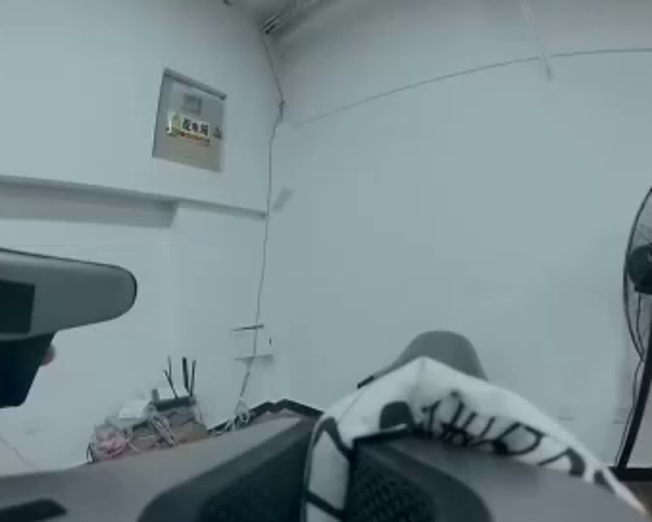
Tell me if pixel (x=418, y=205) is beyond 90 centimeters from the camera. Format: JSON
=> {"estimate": true}
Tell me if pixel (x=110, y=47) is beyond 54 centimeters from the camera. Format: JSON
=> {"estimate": true}
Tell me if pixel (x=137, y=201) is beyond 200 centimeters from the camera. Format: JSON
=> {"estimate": false}
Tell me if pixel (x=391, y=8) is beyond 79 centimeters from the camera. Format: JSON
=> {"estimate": true}
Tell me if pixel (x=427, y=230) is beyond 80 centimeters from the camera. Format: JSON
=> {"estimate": true}
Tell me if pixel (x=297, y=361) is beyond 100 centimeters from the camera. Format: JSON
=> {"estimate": true}
